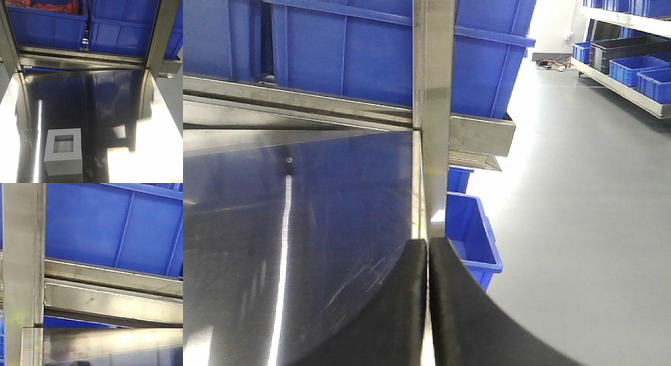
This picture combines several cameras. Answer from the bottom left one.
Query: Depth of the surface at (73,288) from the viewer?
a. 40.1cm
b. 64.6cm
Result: b
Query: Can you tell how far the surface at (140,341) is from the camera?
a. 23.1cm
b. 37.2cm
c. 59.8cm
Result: c
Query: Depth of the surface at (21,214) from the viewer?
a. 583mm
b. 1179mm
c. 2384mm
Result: a
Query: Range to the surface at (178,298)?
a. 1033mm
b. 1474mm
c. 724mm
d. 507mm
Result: c
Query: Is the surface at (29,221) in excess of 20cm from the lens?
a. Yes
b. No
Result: a
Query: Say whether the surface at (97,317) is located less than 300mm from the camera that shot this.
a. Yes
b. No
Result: b
